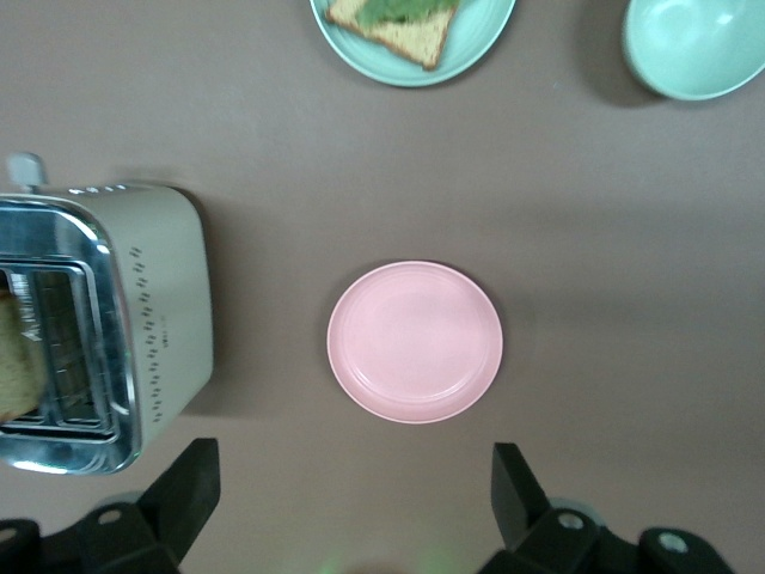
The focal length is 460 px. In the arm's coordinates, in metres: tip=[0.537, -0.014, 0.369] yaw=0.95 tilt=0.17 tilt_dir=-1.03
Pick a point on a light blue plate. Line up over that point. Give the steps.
Light blue plate: pixel (479, 20)
Where the gripper would land: (399, 267)
Offset right in the image ≈ 0.081 m
Offset up in the image ≈ 0.245 m
Image right, in the arm's axes = (cos(yaw), sin(yaw)) = (cos(0.95), sin(0.95)) = (0.582, 0.813)
Image up, in the arm's axes = (-sin(yaw), cos(yaw)) = (-0.813, 0.582)
Move = offset right * image right + offset up * image up = 0.081 * (0.582, 0.813) + 0.245 * (-0.813, 0.582) = (-0.152, 0.208) m
New position = tip + move = (0.537, -0.014) + (-0.152, 0.208) = (0.385, 0.194) m
Length of the move = sqrt((-0.152)^2 + 0.208^2) = 0.258 m
Already lined up (within 0.02 m)? 0.258 >= 0.02, so no
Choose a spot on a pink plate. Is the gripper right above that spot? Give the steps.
Pink plate: pixel (415, 331)
Where the gripper would land: (399, 267)
Offset right in the image ≈ 0.018 m
Offset up in the image ≈ -0.078 m
Image right, in the arm's axes = (cos(yaw), sin(yaw)) = (cos(0.95), sin(0.95)) = (0.582, 0.813)
Image up, in the arm's axes = (-sin(yaw), cos(yaw)) = (-0.813, 0.582)
Move = offset right * image right + offset up * image up = 0.018 * (0.582, 0.813) + (-0.078) * (-0.813, 0.582) = (0.074, -0.031) m
New position = tip + move = (0.537, -0.014) + (0.074, -0.031) = (0.611, -0.045) m
Length of the move = sqrt(0.074^2 + (-0.031)^2) = 0.080 m
Lined up (within 0.02 m)? 0.080 >= 0.02, so no
